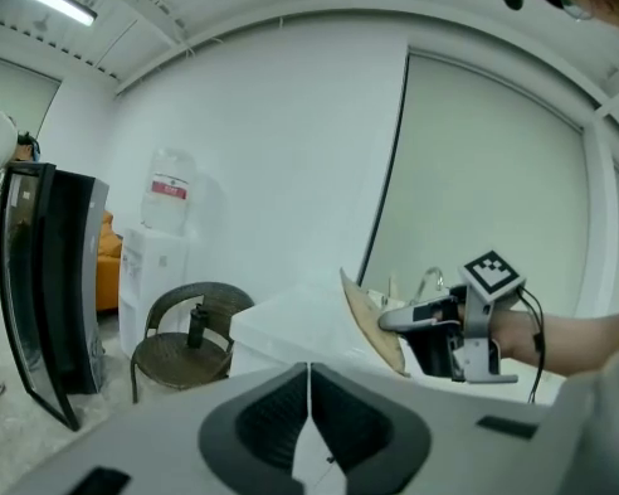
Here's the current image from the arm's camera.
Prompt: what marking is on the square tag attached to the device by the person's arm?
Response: a black and white blocky marker pattern

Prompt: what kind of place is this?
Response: an indoor room with white walls

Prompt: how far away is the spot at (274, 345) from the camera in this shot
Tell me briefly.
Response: It's 34.7 cm away.

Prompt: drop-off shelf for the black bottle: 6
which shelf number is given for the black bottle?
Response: the black bottle goes on shelf 6.

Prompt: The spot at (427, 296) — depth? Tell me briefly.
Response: Close to 67.7 cm.

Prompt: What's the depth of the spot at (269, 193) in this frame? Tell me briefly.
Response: Maybe 96.2 cm.

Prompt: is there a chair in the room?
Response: yes, there's a brown chair near the wall.

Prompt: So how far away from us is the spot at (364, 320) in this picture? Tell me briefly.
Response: The camera is 26.1 cm from the spot at (364, 320).

